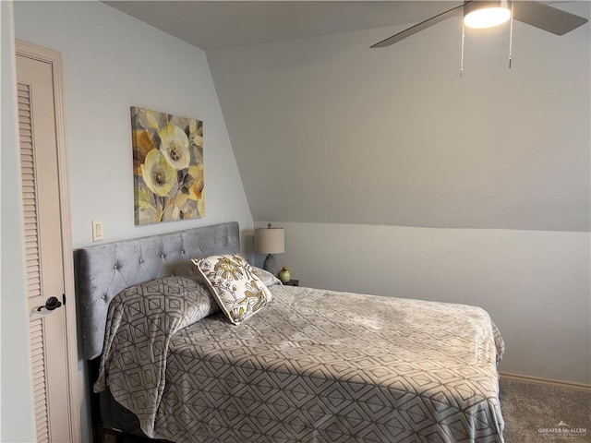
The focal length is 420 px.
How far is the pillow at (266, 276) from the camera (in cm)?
324.0
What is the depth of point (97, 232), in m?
2.37
